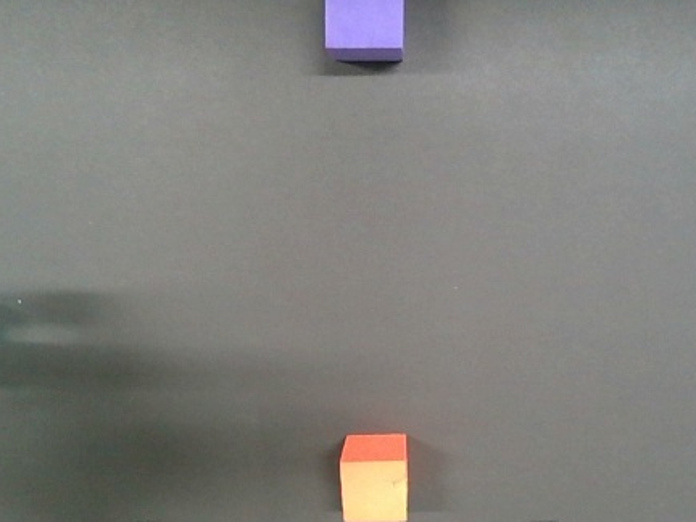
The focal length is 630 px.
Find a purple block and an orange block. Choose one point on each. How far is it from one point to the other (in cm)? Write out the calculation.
Purple block: at (364, 12), depth ~ 48.2 cm
Orange block: at (374, 480), depth ~ 57.6 cm
Gap across the image ~ 38.7 cm
Depth gap = 57.6 - 48.2 = 9.4 cm
Straight-line distance = sqrt(gap across the image**2 + depth gap**2) = sqrt(38.7**2 + 9.4**2) = 39.8 cm
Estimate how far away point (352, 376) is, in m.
0.613
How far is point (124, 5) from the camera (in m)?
0.543
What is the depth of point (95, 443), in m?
0.647
